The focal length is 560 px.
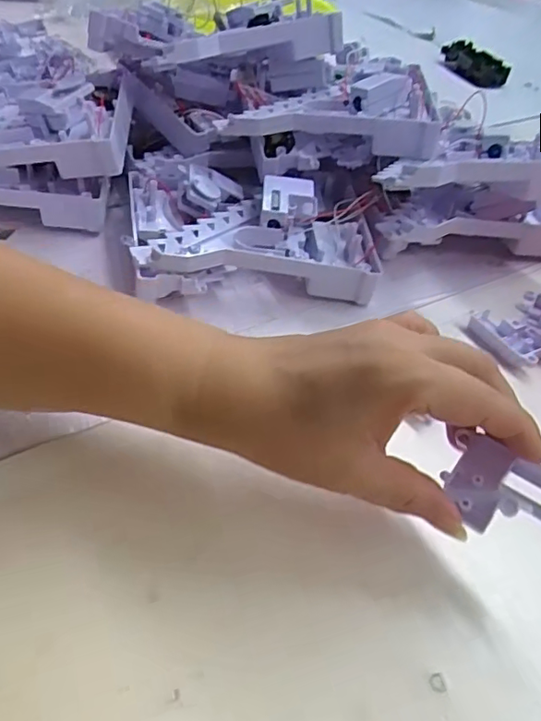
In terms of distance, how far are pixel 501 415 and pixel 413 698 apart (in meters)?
0.114

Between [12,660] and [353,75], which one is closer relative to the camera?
[12,660]

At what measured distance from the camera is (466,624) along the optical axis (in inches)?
9.23

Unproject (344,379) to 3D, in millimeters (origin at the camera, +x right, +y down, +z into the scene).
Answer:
(27, 7, 202)

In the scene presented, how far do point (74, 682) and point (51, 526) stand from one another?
6.8 cm

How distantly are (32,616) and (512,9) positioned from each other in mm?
1330

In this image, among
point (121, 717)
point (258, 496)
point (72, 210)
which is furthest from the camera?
point (72, 210)

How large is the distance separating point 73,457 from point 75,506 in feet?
0.089

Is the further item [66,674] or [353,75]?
[353,75]

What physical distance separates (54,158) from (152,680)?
332 mm

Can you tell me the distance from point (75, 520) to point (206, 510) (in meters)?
0.059

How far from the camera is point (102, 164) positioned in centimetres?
39.3

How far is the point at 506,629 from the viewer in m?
0.235

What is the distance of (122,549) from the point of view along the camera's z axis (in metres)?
0.247

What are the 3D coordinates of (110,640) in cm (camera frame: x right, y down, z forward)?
(-6.3, 11.0, 22.1)

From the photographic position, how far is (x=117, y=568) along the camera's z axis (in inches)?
9.52

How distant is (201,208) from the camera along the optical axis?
16.04 inches

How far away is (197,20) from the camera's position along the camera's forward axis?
0.468m

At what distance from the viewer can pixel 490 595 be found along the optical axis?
242 mm

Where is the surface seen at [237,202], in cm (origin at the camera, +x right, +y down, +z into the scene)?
(-2.5, -11.9, 42.2)

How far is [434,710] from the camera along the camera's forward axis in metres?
0.212

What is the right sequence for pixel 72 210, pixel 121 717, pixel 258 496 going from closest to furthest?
pixel 121 717
pixel 258 496
pixel 72 210

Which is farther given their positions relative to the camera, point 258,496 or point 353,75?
point 353,75
